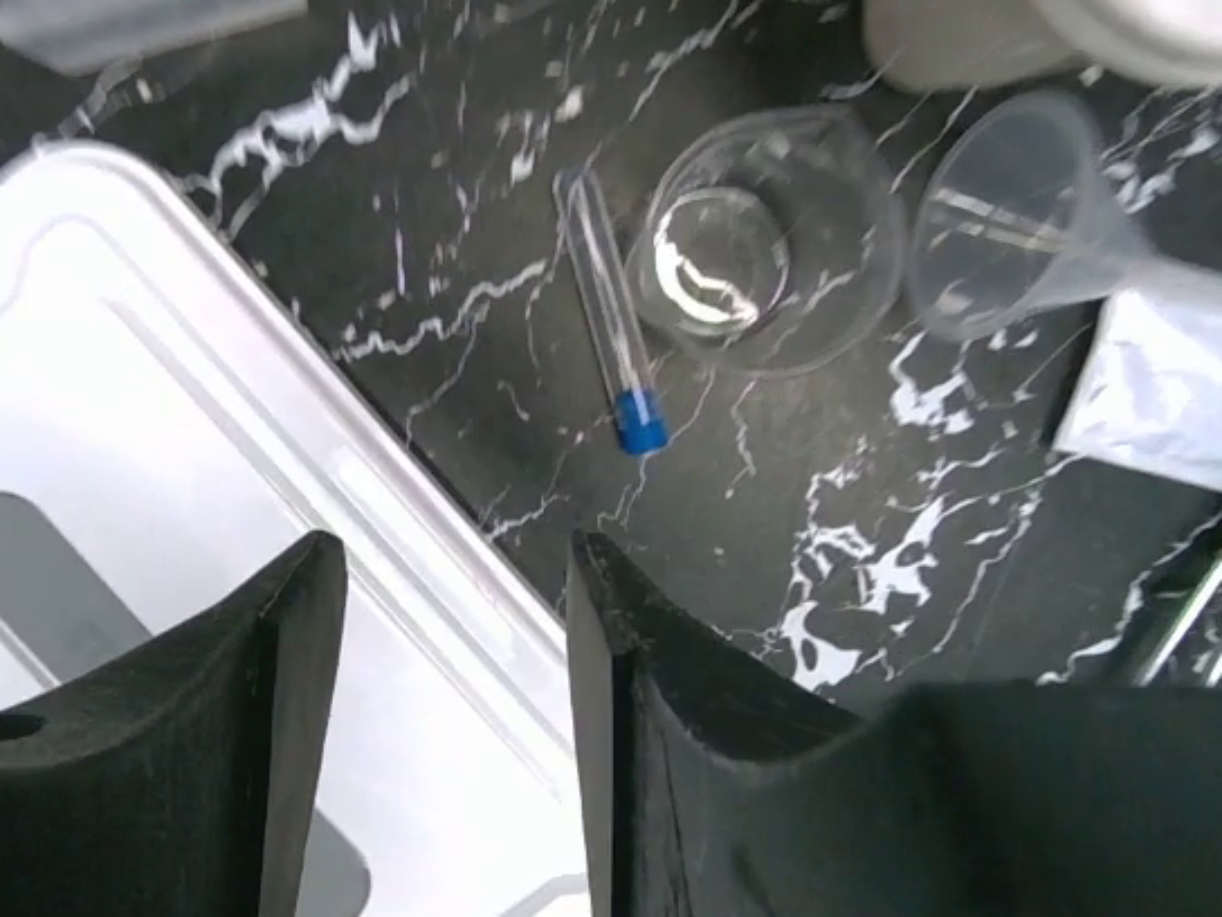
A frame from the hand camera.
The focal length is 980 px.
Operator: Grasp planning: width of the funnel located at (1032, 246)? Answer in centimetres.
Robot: 5.9
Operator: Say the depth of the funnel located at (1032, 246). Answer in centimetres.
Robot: 27.7
